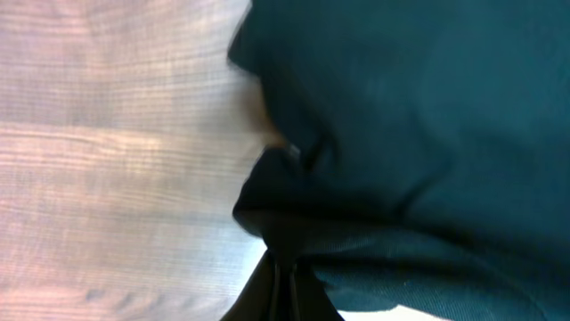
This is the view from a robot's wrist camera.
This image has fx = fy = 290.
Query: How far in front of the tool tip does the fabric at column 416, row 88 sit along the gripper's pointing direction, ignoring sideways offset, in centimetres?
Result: 14.2
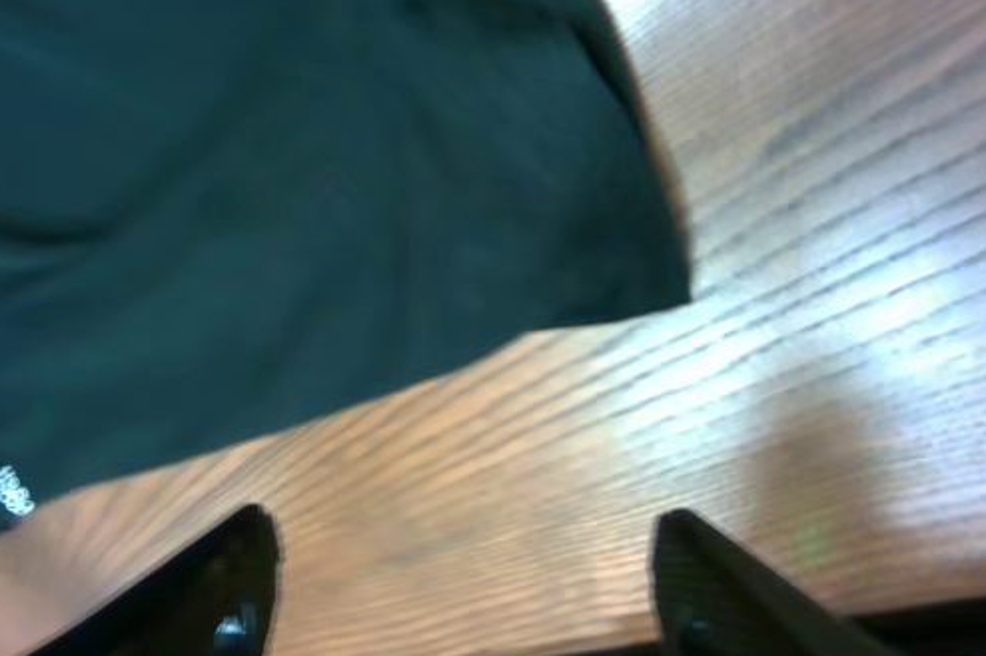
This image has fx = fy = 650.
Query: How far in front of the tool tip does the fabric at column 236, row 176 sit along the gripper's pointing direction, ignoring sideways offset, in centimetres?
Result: 17.5
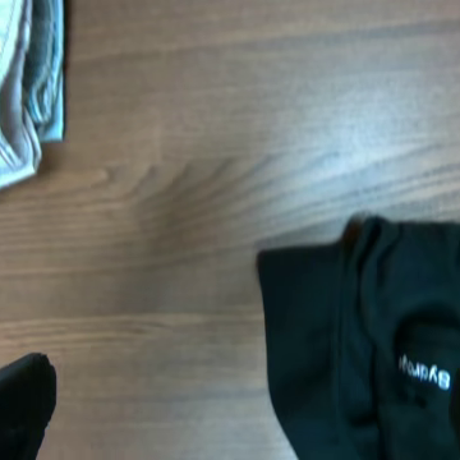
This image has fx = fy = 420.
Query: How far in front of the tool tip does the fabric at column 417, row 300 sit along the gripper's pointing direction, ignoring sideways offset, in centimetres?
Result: 17.3
